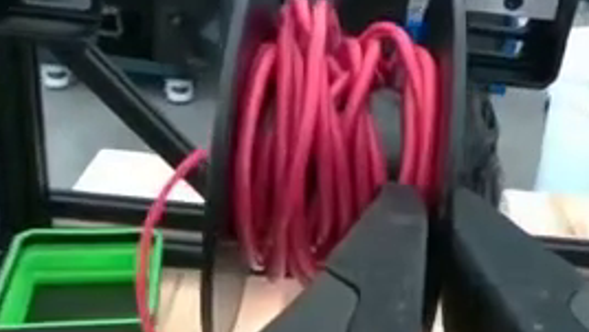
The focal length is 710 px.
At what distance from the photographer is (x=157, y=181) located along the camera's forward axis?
2.451 ft

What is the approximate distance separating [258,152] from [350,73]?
0.062 feet

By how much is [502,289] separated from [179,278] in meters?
0.577

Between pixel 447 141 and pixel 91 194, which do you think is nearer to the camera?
pixel 447 141

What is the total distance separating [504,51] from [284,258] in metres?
0.133

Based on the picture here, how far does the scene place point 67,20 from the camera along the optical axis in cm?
21.2

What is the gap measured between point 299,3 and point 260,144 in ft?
0.083

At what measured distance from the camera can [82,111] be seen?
258.2 cm

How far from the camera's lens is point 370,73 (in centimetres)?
11.0

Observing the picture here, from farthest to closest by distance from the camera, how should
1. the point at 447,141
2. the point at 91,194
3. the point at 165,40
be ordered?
1. the point at 91,194
2. the point at 165,40
3. the point at 447,141

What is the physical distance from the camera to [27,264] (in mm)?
586

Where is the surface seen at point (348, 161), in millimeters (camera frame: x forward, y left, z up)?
(108, -8, 1)

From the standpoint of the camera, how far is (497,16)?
0.212m

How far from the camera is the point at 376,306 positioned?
2.69 inches

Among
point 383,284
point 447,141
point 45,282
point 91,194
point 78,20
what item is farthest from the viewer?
point 91,194

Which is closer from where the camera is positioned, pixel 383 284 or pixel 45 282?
pixel 383 284

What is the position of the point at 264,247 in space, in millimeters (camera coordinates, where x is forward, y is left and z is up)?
(114, 4, -12)

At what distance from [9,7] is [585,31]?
178.9 centimetres

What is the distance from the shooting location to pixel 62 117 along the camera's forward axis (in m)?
2.528

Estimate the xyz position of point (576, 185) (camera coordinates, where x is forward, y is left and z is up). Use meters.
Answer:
(1.770, -0.723, -0.051)

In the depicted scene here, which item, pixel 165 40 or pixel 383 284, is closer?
pixel 383 284

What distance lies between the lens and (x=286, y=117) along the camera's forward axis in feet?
0.356
